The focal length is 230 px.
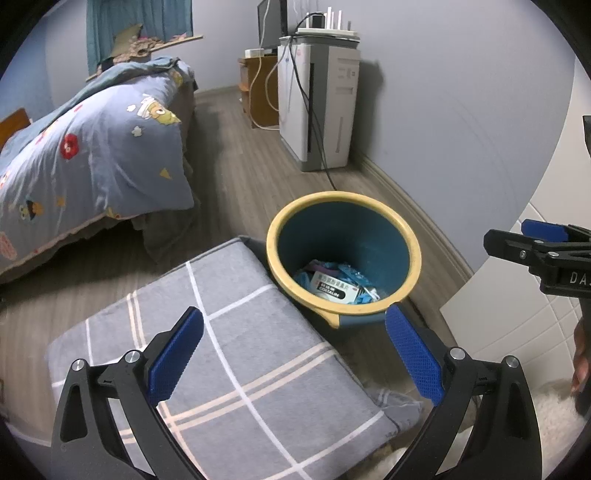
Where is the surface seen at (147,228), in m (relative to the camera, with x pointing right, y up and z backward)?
(-0.466, 0.050, -0.605)

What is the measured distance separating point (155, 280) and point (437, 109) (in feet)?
2.737

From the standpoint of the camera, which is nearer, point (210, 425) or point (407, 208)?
point (210, 425)

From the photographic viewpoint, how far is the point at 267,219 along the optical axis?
2.563 ft

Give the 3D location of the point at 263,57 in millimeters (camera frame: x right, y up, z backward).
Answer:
(-196, 1111, -1005)

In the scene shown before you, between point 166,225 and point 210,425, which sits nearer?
point 210,425

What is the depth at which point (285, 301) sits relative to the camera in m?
0.326

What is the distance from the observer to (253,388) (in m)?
0.245

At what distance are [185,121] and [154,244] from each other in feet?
2.876

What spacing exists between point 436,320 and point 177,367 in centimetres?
65.2

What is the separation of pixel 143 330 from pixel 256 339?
0.192 m

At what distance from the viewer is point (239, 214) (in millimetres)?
798

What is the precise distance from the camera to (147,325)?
291mm

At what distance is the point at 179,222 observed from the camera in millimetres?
692

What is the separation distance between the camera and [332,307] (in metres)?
0.285

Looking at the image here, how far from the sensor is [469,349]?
1.372 ft

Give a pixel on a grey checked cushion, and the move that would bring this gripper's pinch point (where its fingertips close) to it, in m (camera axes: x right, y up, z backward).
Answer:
[229,354], offset (-0.091, -0.115, -0.144)

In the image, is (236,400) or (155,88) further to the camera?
(155,88)
